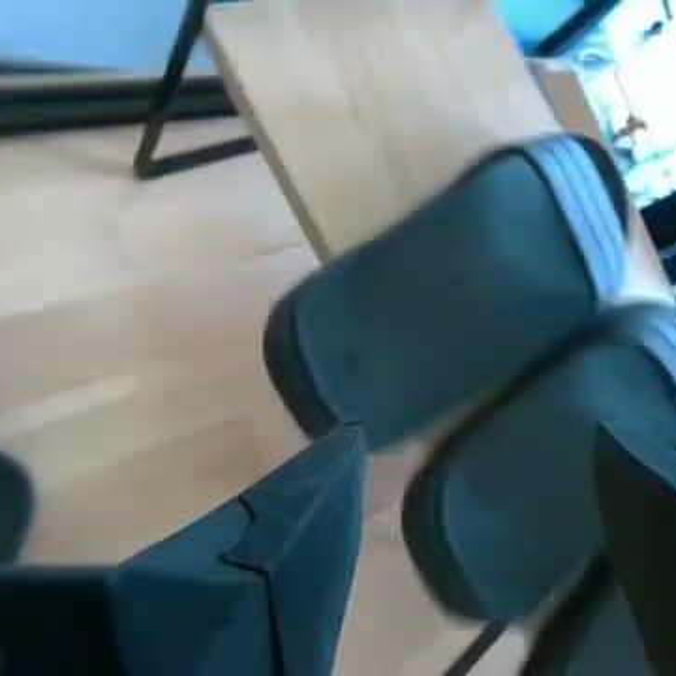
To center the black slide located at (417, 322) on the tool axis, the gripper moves 0.7 cm left and 2.1 cm down.
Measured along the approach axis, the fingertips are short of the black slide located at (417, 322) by 14.0 cm.
